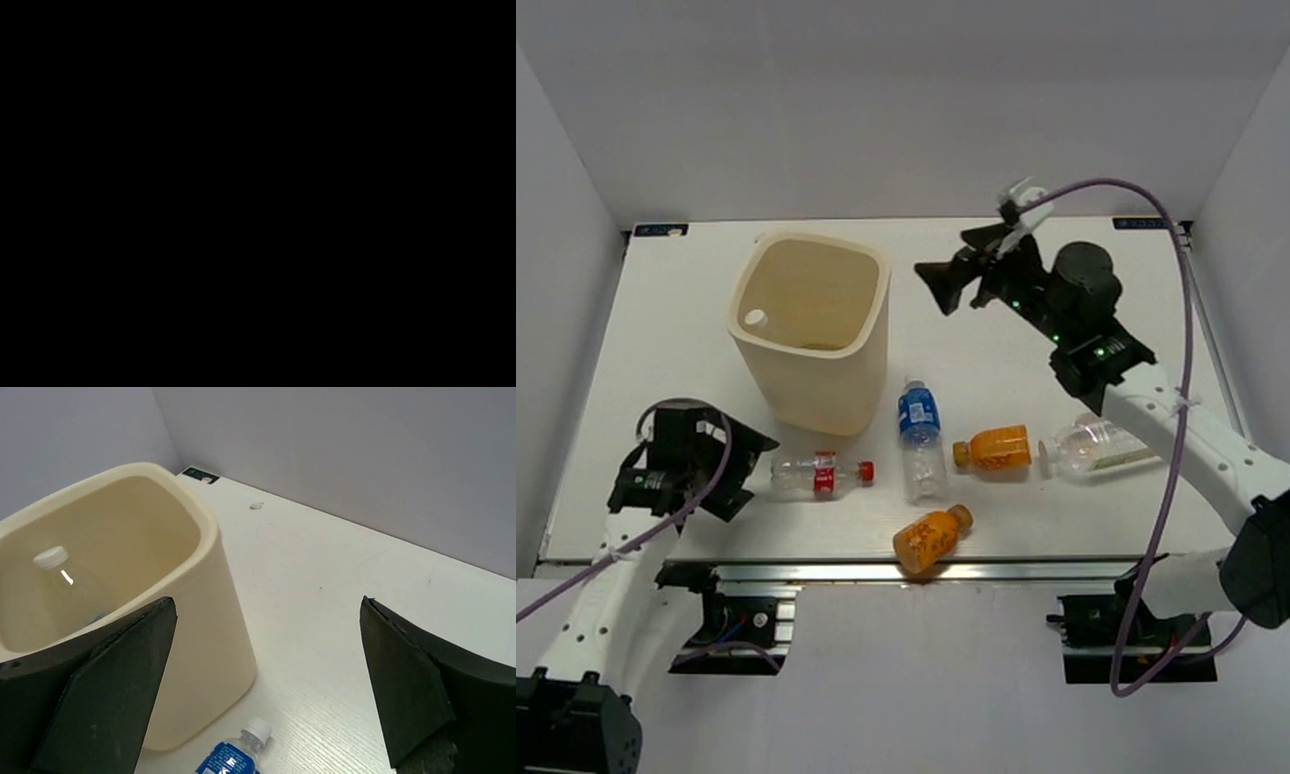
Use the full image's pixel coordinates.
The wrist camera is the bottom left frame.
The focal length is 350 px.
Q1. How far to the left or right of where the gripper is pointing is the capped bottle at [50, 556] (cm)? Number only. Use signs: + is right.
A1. -24.7

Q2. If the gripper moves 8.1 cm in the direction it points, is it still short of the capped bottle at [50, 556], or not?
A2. Yes.

